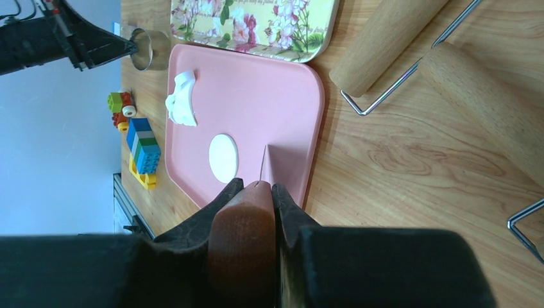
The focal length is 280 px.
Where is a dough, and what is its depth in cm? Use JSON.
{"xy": [223, 151], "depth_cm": 35.9}
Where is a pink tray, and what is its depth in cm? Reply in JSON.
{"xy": [257, 94], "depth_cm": 29.9}
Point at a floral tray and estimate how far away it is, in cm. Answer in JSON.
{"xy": [280, 29], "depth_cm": 26.5}
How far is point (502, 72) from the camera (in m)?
0.15
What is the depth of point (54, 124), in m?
0.69
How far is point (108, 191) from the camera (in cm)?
84.0
